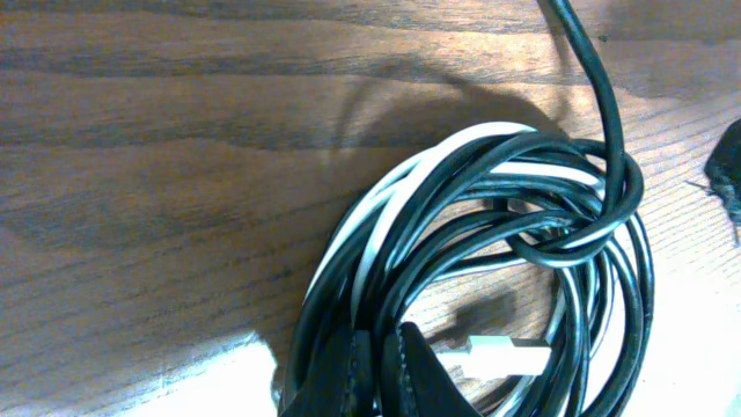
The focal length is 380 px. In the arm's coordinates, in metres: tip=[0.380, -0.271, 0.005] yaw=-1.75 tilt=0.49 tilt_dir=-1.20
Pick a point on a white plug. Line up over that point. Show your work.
White plug: pixel (499, 346)
Going straight down, the gripper lands at: (369, 342)
Gap right in the image ~ 0.048 m
Gap up in the image ~ -0.016 m
Image right, in the arm's axes = (cos(yaw), sin(yaw)) = (cos(-1.75), sin(-1.75)) = (-0.178, -0.984)
Image up, in the arm's axes = (-sin(yaw), cos(yaw)) = (0.984, -0.178)
Move = gap right * image right + gap up * image up = 0.048 * (-0.178, -0.984) + (-0.016) * (0.984, -0.178) = (-0.024, -0.044) m
New position = tip + move = (0.380, -0.271) + (-0.024, -0.044) = (0.356, -0.315) m
Distance to move = sqrt((-0.024)**2 + (-0.044)**2) = 0.050 m
Already lined up (within 0.02 m)? 0.050 >= 0.02, so no
